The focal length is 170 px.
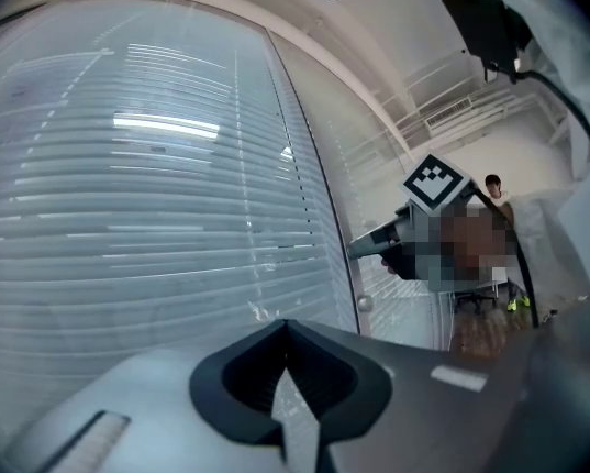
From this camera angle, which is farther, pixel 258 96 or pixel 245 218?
pixel 258 96

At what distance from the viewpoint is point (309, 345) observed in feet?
0.249

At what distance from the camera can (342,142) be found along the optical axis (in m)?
0.433

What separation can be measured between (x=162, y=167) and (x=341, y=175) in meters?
0.338

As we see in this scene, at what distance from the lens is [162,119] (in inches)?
5.78

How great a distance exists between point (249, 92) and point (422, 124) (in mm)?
2969

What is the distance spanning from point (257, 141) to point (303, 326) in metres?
0.255

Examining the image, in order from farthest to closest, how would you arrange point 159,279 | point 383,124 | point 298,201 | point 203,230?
1. point 383,124
2. point 298,201
3. point 203,230
4. point 159,279

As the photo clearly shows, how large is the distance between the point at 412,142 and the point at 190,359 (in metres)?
3.283

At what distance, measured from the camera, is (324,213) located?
282 millimetres

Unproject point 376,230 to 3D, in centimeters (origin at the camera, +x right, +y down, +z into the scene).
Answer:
(11.2, -0.9, 21.7)

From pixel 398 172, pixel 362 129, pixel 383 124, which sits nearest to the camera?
pixel 362 129

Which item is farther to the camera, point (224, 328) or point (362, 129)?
point (362, 129)

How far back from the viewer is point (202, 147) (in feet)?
0.574

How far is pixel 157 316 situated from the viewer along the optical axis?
0.107 meters

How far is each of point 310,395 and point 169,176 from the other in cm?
22.3

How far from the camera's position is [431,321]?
1.990ft

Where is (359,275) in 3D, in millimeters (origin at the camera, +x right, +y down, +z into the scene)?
(123, 73, 298)

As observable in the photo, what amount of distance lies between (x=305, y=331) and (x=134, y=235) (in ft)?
0.529

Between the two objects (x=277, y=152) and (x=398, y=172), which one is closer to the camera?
(x=277, y=152)

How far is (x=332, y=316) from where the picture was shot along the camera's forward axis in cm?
23.0

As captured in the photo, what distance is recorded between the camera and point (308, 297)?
21.2 cm

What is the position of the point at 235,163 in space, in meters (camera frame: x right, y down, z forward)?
(-0.077, -0.096, 0.199)
